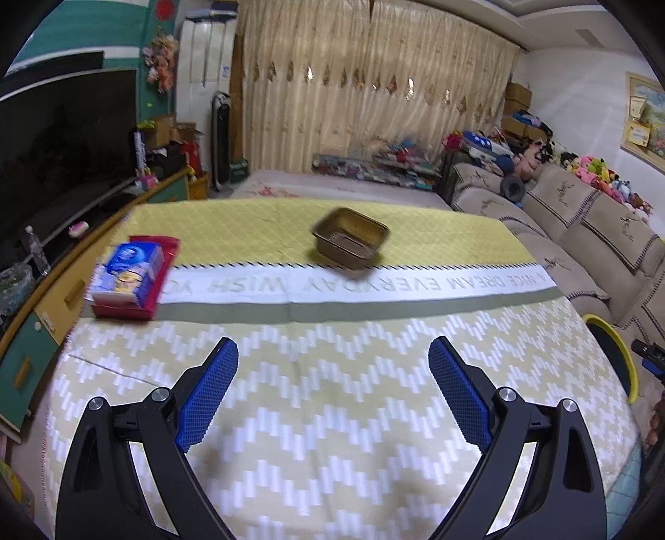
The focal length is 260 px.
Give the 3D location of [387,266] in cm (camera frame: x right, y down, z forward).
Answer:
(6.3, -0.9, 27.2)

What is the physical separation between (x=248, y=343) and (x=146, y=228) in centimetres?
20.8

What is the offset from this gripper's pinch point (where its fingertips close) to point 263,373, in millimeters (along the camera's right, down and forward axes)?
(-44, 32, 28)

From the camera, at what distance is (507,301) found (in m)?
0.25

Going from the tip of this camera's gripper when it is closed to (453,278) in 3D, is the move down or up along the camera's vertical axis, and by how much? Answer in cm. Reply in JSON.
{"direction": "up", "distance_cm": 3.0}

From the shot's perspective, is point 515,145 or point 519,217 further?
point 515,145

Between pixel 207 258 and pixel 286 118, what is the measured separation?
2.62 m

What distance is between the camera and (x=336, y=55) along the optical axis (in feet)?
6.15

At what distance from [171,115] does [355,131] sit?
186.4 centimetres

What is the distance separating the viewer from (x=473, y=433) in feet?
0.20

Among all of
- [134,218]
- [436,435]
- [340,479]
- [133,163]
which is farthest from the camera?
[133,163]

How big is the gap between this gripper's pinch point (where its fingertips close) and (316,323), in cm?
7.0

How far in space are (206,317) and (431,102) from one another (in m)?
2.90

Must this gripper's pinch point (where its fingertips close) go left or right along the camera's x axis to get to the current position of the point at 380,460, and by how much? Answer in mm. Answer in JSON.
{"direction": "right", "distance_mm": 30}

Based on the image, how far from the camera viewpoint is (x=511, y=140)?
1.85m

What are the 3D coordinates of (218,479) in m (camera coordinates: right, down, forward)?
(-0.061, 0.113, 0.096)

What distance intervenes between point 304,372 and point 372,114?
2.82 meters

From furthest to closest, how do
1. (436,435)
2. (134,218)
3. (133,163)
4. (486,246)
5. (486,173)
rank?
(486,173) → (133,163) → (486,246) → (134,218) → (436,435)

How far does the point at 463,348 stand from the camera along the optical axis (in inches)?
7.60

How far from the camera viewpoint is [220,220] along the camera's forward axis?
28.0 cm

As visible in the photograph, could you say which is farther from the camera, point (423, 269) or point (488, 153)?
point (488, 153)

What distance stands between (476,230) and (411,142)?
258.0cm

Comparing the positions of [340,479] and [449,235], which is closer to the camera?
[340,479]

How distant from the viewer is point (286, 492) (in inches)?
3.88

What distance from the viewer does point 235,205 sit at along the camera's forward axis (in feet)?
0.97

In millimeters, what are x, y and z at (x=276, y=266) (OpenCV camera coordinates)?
(-53, -7, 246)

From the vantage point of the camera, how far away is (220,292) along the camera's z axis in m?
0.21
